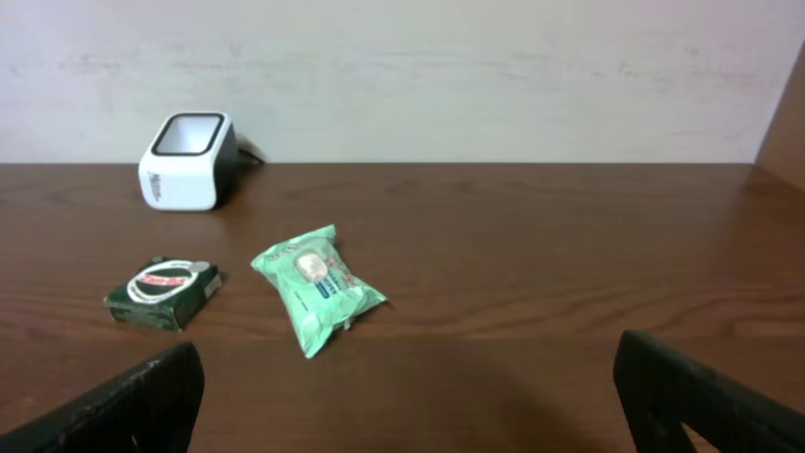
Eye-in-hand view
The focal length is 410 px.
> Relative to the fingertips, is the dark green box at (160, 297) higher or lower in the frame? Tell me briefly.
In the frame, the dark green box at (160, 297) appears higher than the fingertips.
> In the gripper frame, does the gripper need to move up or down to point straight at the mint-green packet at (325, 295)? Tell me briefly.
It's down in the gripper's frame.
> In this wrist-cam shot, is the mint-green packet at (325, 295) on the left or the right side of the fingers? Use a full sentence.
The lateral correction needed for the mint-green packet at (325, 295) is to the left.
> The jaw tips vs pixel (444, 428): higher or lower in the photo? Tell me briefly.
The jaw tips are higher in the photo.
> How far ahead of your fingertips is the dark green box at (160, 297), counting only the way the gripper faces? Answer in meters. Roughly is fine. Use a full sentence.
To be level with the dark green box at (160, 297), the gripper must still advance 0.19 meters.
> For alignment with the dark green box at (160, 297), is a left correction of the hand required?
Yes.
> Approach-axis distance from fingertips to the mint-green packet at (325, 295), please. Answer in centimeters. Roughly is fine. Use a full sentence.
Moving straight along its axis, the tool tip reaches the level of the mint-green packet at (325, 295) after 19 centimeters.
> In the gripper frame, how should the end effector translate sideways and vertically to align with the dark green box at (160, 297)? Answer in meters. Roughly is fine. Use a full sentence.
It's 0.19 meters to the left and 0.11 meters down in the gripper's frame.
